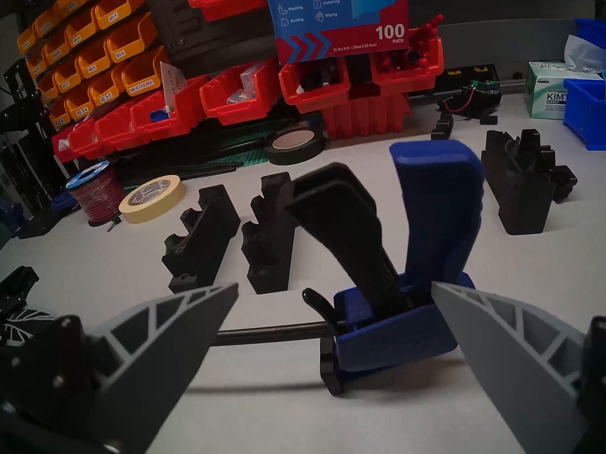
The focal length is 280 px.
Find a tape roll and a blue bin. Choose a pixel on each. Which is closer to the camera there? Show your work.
Tape roll: at (132, 204), depth ≈ 45.9 cm
Blue bin: at (602, 122), depth ≈ 31.7 cm
Compare the depths: 31.7 < 45.9
Closer: blue bin
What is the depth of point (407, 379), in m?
0.18
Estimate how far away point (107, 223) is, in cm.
46.1
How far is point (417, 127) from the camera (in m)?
0.51
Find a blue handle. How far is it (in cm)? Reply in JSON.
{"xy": [440, 172], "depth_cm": 8.8}
